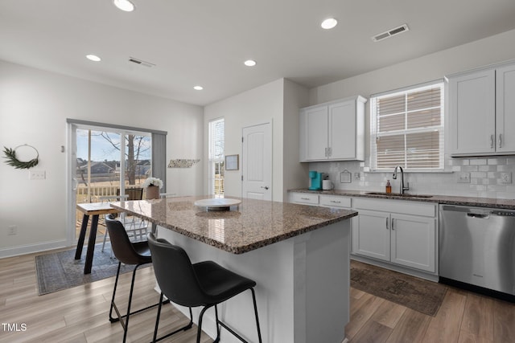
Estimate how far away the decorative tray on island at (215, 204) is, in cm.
189.5
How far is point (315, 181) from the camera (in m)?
4.02
